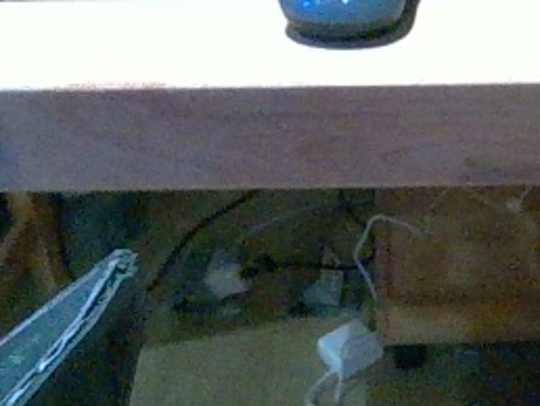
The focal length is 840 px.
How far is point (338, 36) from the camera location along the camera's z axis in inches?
11.94

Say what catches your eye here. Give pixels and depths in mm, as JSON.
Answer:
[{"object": "white adapter", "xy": [348, 350], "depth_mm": 1076}, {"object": "small wooden stand", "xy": [471, 264], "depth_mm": 1053}]

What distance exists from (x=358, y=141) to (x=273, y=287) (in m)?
0.936

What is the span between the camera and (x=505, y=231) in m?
1.087

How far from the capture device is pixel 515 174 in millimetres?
284

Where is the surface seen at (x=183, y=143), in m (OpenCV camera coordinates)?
(-0.029, -0.021, 0.293)

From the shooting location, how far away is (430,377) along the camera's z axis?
105.4 cm

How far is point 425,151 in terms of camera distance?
28.4cm

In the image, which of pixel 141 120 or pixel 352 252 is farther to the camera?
pixel 352 252

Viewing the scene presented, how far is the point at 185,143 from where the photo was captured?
0.293 m

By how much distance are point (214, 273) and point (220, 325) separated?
96 mm

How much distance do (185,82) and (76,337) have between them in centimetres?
19.9

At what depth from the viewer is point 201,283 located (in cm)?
123.0

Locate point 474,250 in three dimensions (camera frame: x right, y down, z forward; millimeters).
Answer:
(265, 62, 1073)

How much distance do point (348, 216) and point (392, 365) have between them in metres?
0.296

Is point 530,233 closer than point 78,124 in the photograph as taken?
No

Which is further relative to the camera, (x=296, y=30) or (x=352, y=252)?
(x=352, y=252)

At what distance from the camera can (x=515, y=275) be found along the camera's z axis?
1032mm
